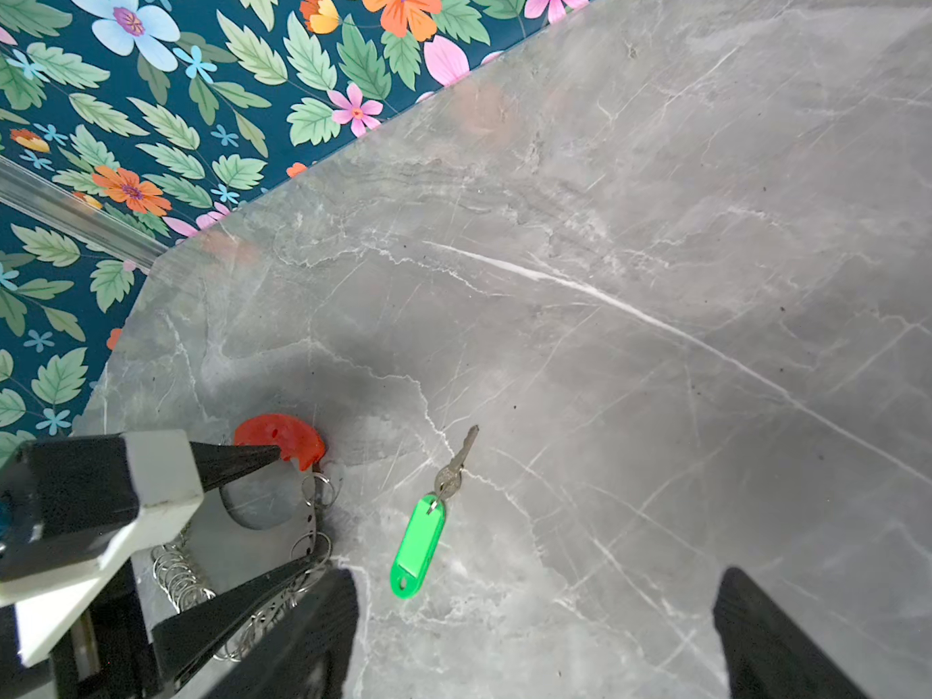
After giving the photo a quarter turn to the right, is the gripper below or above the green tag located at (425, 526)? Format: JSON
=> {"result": "below"}
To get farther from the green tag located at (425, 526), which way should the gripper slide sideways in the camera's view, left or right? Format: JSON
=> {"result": "right"}
